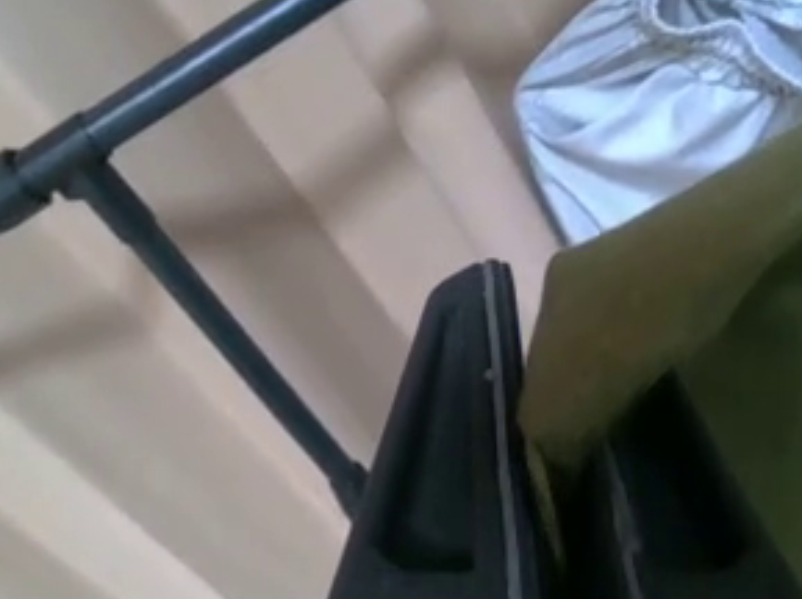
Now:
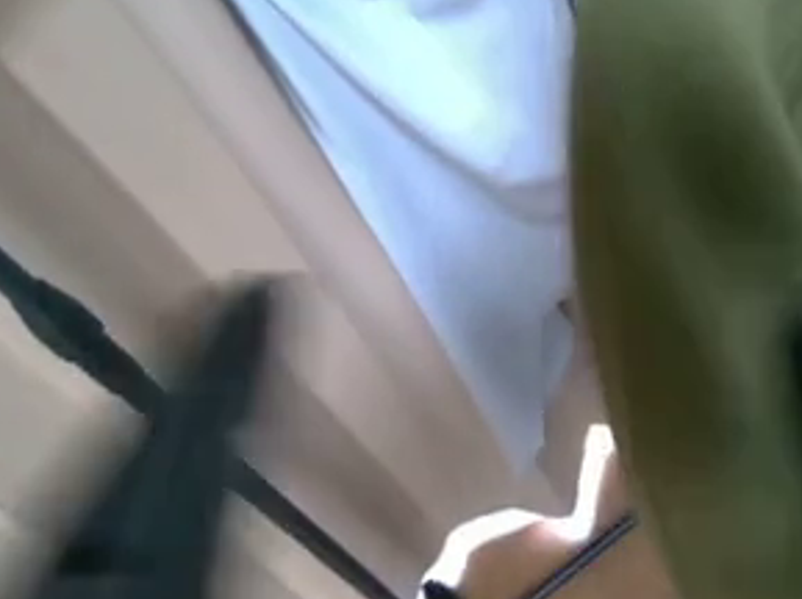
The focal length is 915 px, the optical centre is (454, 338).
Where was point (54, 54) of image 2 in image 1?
[379, 236]
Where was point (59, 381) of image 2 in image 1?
[330, 515]
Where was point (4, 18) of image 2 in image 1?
[342, 203]
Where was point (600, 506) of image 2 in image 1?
out of view
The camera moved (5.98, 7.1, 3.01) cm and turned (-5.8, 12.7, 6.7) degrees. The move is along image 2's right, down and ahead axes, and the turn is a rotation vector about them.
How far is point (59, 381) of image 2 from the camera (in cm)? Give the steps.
Same point in image 1: (330, 515)
Lens distortion: small
Corrected for the turn = (330, 515) rotated by (5.8, -12.7, -6.7) degrees = (135, 453)
Parallax in x = 135 - 59 = 76 px
Pixels from centre = 135 - 454 = -319 px
Depth = (focal length * move right - pixels from centre * move ahead) / parallax = (915 * 5.98 - (-319) * 3.01) / 76 = (5471.7 - (-960.19)) / 76 = 6431.89 / 76 = 84.6 cm
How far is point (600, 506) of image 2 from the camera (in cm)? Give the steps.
Same point in image 1: out of view, so can't triangulate
Depth ~ 125.2 cm
